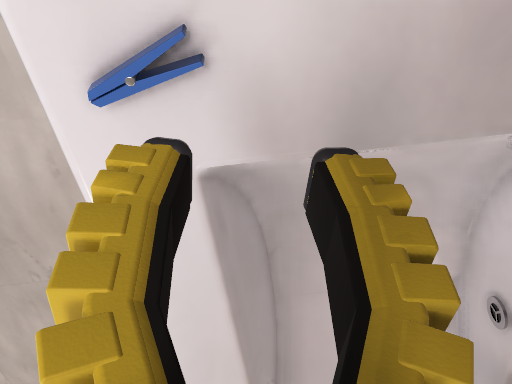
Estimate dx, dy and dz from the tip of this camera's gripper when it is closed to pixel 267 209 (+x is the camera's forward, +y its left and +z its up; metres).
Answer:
(0.336, -0.012, -0.011)

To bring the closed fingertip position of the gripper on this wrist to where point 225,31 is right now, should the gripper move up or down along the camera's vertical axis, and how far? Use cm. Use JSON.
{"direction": "up", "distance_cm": 8.8}

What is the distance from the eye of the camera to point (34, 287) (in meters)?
1.689

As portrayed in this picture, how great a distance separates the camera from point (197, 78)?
27.1 centimetres

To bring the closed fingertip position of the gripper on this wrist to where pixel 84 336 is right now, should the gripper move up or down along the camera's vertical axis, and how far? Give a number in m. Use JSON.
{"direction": "down", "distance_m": 0.018}

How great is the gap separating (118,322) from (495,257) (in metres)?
0.456

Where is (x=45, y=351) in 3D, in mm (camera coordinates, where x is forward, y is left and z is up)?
(76, 33, -25)

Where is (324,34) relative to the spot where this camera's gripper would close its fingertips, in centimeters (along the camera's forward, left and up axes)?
(13.4, -3.7, 8.8)

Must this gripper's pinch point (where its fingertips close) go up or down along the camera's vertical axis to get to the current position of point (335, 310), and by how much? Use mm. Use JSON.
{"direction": "down", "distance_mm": 21}

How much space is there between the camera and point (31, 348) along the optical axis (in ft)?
6.306

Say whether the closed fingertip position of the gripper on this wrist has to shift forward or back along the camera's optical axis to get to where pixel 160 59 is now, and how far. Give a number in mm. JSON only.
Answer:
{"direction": "forward", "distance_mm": 141}

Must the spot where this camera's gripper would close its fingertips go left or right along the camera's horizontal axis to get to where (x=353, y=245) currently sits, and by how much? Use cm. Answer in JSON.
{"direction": "right", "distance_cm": 2.2}

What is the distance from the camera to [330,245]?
0.116m

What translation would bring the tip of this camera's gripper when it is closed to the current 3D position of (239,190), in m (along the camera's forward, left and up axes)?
(0.279, 0.012, 0.006)

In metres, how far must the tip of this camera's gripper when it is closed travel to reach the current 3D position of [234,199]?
0.269

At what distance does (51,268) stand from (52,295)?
1690 millimetres

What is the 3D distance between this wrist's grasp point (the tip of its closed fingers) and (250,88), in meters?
0.166

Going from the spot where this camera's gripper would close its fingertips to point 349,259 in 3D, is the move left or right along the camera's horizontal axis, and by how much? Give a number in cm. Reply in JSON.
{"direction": "right", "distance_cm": 2.0}

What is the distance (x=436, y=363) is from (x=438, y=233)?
1.482 ft

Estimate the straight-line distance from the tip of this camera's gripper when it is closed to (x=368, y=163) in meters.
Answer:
0.032
